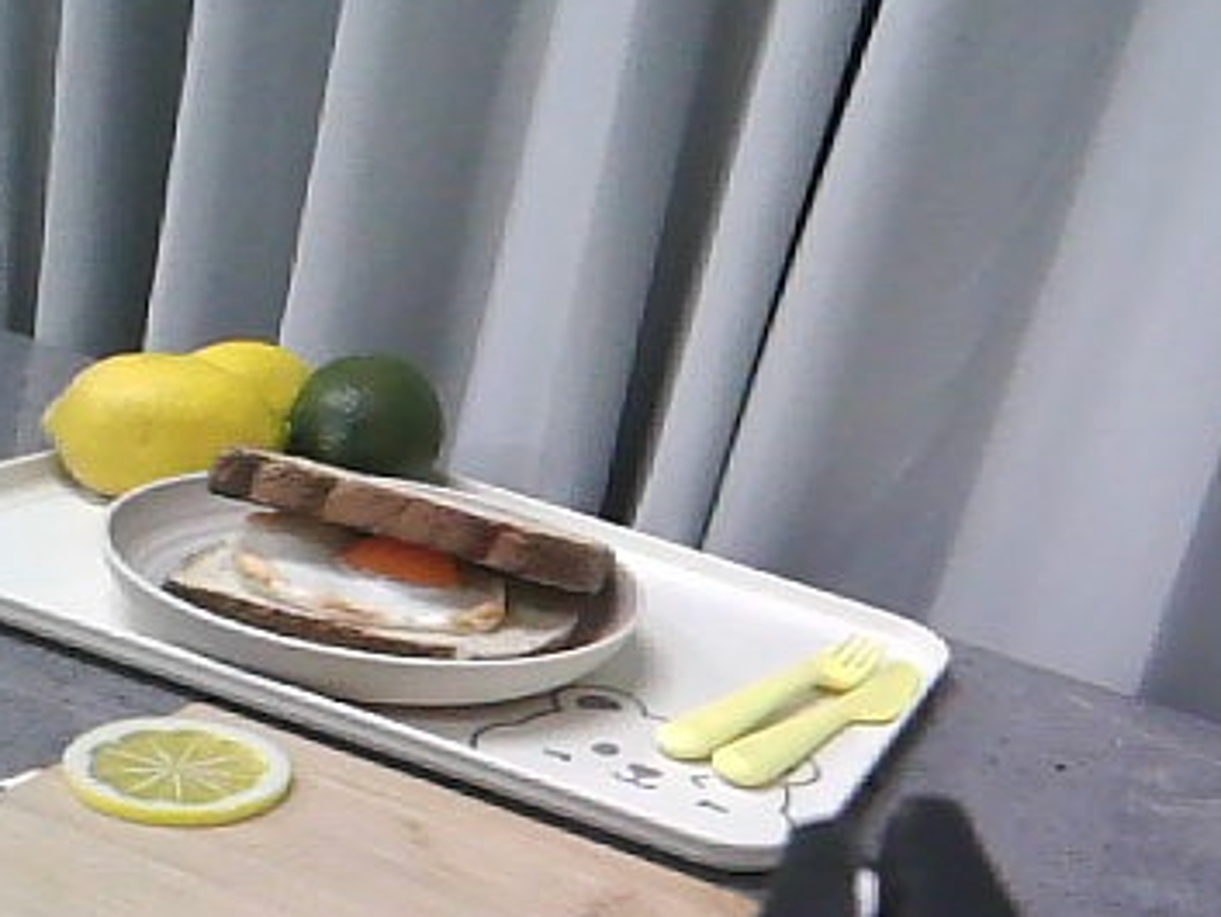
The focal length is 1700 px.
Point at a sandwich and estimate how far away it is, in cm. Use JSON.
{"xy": [354, 562], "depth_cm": 62.6}
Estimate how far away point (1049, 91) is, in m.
0.809
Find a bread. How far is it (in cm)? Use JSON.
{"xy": [399, 510], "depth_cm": 61.8}
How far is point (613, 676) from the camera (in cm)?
66.4
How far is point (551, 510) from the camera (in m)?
0.802
